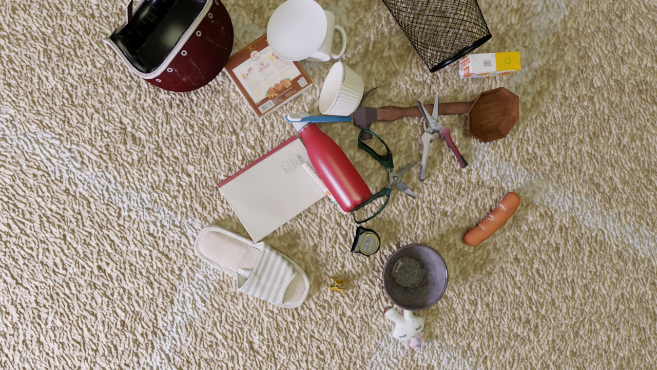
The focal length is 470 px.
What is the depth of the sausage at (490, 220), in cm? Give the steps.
Edge pixels: (467, 244), (518, 195)
Real size ≈ 16.3 cm
Size in pixels = sqrt((518 - 467)^2 + (244 - 195)^2) = 71 px
Distance = focal length * real size / size in pixels = 470 * 16.3 / 71 = 107.9 cm
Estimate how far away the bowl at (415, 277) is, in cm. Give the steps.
Edge pixels: (415, 243), (415, 311)
Real size ≈ 14.9 cm
Size in pixels = 311 - 243 = 68 px
Distance = focal length * real size / size in pixels = 470 * 14.9 / 68 = 103.0 cm
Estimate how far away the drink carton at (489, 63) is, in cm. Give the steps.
Edge pixels: (459, 66), (520, 63)
Real size ≈ 14.0 cm
Size in pixels = sqrt((520 - 459)^2 + (66 - 63)^2) = 61 px
Distance = focal length * real size / size in pixels = 470 * 14.0 / 61 = 107.9 cm
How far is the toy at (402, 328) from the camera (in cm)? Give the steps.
Edge pixels: (384, 314), (423, 338)
Real size ≈ 10.4 cm
Size in pixels = sqrt((423 - 384)^2 + (338 - 314)^2) = 46 px
Distance = focal length * real size / size in pixels = 470 * 10.4 / 46 = 106.3 cm
